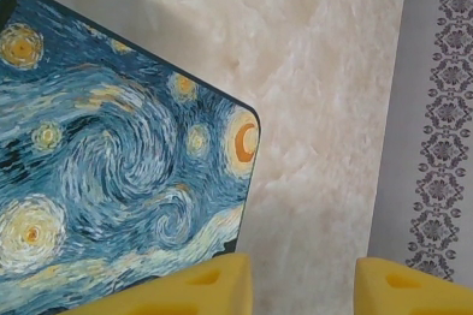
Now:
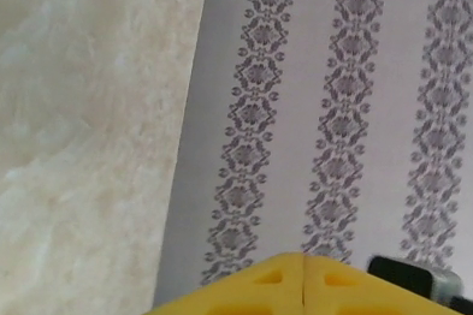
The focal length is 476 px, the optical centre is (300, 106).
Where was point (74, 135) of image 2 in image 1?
[306, 159]
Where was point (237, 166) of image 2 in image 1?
[431, 200]
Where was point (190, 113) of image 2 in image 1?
[385, 150]
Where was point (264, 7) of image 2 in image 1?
[451, 50]
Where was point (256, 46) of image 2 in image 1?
[446, 86]
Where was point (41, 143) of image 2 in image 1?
[286, 163]
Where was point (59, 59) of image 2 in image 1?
[298, 97]
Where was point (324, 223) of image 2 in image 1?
out of view
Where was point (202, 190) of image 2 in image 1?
[398, 222]
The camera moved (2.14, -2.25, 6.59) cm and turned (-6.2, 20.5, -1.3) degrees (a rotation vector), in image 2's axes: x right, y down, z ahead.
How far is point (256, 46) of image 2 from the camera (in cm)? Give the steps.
In image 1: (446, 86)
Lens distortion: small
Without the rotation = (446, 86) rotated by (6.2, -20.5, 1.3) degrees = (273, 37)
Disparity in x = 273 − 256 = 17 px
Pixels from centre = 273 − 300 = -27 px
Depth = (focal length × move right − pixels from centre × move ahead) / disparity = (476 × 2.14 − (-27) × 6.59) / 17 = (1018.64 − (-177.93)) / 17 = 1196.57 / 17 = 70.4 cm
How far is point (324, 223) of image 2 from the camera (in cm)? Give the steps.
In image 1: out of view, so can't triangulate
Depth ≈ 65.9 cm
